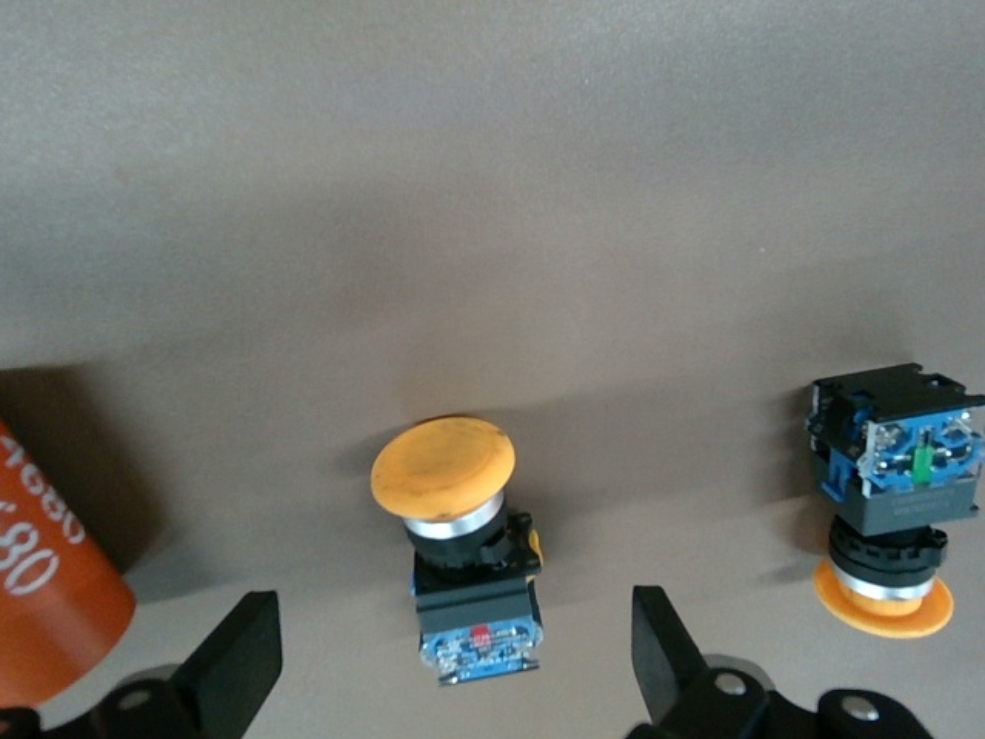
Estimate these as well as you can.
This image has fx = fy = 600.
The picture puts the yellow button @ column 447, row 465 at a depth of 6 inches.
